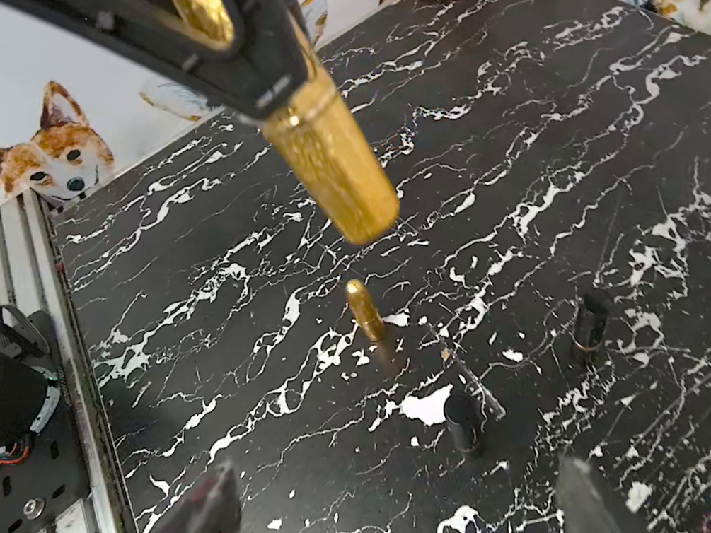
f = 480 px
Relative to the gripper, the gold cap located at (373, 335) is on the left.
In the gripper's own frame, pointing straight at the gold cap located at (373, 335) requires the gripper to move down.
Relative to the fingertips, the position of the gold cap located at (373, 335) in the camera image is higher.
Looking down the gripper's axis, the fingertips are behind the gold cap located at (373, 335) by 9.6 inches.
